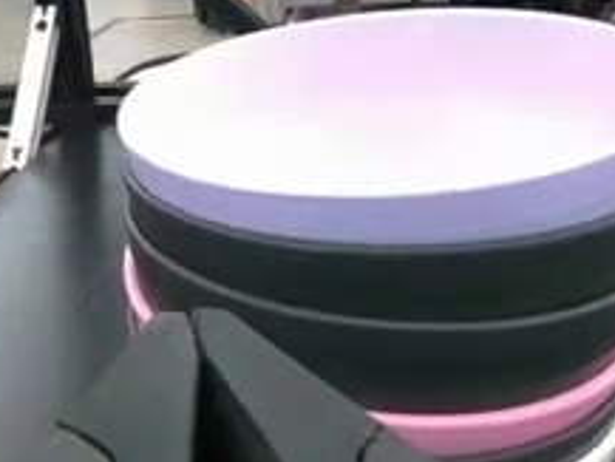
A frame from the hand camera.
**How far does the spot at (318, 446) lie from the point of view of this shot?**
Roughly 73 mm.

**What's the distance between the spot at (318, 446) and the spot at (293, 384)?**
About 13 mm apart.

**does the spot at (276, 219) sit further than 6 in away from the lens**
yes

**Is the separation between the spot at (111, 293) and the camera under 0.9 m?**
yes

